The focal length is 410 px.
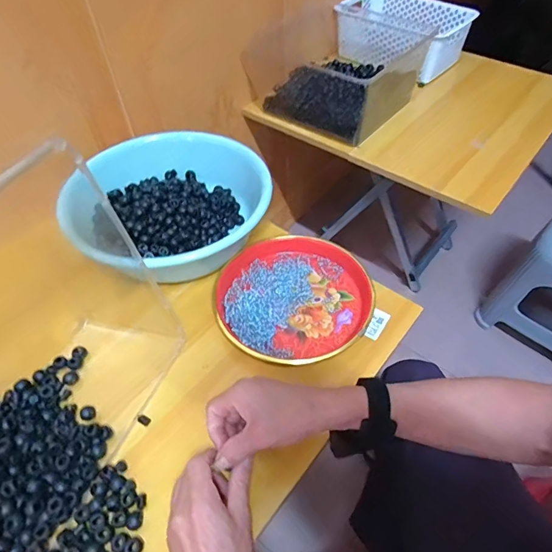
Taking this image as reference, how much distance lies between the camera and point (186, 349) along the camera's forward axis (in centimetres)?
53.9

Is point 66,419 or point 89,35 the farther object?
point 89,35

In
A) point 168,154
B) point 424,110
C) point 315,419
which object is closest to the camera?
point 315,419

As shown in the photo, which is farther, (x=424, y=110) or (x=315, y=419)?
(x=424, y=110)

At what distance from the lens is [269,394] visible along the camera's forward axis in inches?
15.16

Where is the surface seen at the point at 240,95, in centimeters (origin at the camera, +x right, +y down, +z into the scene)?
(-7.4, -38.5, 90.4)

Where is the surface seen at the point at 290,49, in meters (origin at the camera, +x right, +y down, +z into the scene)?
(0.033, -0.503, 0.943)

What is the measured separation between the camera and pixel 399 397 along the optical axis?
0.394m

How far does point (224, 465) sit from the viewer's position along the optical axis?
15.52 inches

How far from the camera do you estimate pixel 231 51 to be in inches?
33.17

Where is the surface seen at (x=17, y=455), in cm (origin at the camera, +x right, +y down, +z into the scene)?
(-26.9, 18.7, 43.0)

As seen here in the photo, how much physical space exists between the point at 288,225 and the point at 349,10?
57.9 centimetres

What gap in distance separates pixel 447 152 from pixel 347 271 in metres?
0.820

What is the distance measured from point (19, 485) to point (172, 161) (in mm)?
510

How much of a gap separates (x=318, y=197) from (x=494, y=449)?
1108mm

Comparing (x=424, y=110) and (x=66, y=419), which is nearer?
(x=66, y=419)

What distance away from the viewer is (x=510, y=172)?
3.992ft

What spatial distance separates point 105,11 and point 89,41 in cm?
4.9

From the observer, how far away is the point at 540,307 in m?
1.078

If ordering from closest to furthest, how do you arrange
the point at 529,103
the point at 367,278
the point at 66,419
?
the point at 66,419
the point at 367,278
the point at 529,103

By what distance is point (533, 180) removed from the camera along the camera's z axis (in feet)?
4.311

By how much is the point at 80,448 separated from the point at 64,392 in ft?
0.275

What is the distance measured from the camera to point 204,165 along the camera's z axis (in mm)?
710
